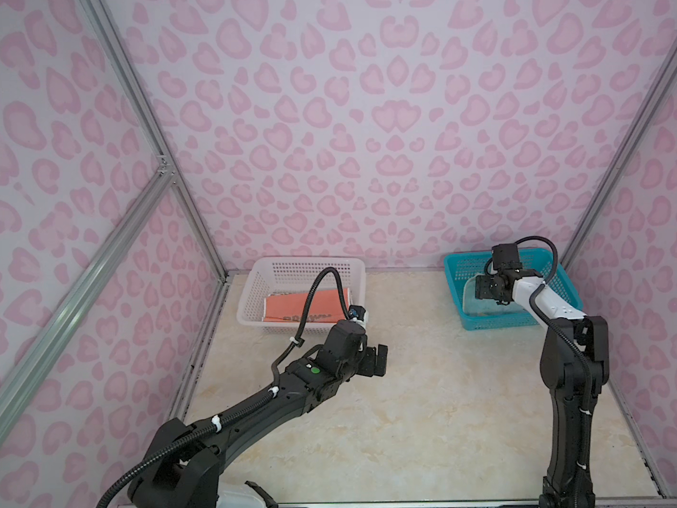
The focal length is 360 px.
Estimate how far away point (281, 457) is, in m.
0.847
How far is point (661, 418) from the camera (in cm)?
86.2
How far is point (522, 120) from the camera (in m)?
0.894
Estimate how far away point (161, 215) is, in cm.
94.5
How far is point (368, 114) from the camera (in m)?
0.889
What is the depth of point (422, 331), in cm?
107.2
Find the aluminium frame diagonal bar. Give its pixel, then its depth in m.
(162, 176), 0.904 m
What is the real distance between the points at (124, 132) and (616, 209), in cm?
126.9
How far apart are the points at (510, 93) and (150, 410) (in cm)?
117.4
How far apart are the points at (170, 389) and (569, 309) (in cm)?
100.6
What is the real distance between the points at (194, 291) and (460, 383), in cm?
84.7
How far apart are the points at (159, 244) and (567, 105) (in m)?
1.088
